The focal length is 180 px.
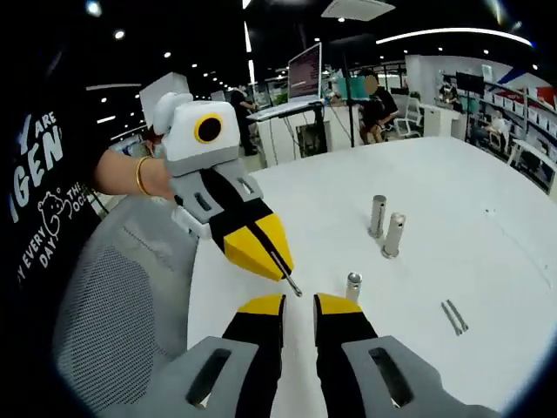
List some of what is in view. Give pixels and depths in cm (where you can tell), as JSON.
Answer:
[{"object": "grey mesh chair", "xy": [113, 296]}, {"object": "monitor", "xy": [307, 71], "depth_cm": 58.9}, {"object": "cotter pin", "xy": [285, 271], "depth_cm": 12.6}]

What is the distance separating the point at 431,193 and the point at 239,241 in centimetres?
40.0

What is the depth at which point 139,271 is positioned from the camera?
0.686 ft

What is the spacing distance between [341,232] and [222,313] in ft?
0.70

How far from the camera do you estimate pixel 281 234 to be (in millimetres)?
139

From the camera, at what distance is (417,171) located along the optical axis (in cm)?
40.4

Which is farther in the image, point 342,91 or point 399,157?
point 342,91

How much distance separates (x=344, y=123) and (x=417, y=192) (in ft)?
6.23

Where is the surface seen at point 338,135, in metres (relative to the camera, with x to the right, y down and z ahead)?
(0.572, -0.925, 2.021)

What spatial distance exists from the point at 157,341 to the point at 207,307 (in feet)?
0.39

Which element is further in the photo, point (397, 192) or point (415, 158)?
point (415, 158)

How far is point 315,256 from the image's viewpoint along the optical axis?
258mm

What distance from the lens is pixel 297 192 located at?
1.364 ft

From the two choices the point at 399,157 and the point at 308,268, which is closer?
the point at 308,268

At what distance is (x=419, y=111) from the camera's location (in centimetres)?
249.0

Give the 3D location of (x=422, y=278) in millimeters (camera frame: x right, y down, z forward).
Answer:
(172, 85, 183)

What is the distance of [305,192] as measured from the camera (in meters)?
0.41

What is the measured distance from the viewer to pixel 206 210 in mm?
142
